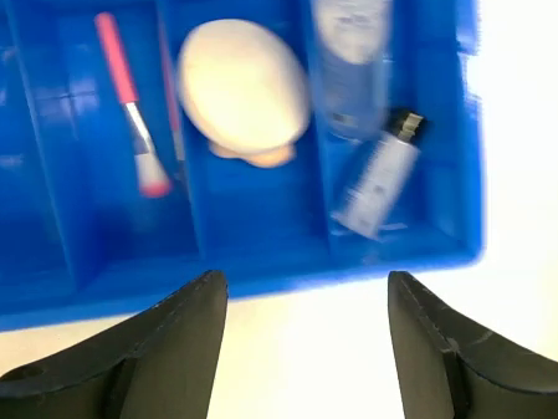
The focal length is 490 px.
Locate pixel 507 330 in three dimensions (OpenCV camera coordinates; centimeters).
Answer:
(19.1, 10.1, 38.6)

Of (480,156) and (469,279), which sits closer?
(480,156)

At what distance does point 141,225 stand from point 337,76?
7.02 inches

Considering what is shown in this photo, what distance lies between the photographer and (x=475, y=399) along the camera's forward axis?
0.061 metres

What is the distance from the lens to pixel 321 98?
1.016ft

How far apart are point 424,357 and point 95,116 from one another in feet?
1.036

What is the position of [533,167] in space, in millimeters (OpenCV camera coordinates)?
(197, -33, 361)

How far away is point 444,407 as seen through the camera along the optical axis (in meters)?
0.076

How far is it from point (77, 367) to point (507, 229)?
14.20 inches

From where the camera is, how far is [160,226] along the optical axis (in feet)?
1.193

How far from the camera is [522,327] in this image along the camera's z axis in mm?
386

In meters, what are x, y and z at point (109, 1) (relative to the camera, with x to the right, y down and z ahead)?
(-0.106, -0.131, 0.320)

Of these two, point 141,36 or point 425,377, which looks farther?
point 141,36

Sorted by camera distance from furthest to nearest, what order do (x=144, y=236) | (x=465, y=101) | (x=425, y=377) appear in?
(x=144, y=236) → (x=465, y=101) → (x=425, y=377)

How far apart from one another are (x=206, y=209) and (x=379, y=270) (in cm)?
13.0

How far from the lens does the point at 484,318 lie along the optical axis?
0.384 metres

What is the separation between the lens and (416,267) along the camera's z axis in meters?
0.299

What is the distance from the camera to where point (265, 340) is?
1.266ft

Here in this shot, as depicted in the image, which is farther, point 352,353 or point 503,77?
point 352,353

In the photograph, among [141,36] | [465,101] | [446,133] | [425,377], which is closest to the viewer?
[425,377]

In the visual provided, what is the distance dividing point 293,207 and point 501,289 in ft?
0.601

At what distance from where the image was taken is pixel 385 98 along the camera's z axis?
1.037 ft

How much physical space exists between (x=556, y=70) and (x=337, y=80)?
0.595ft
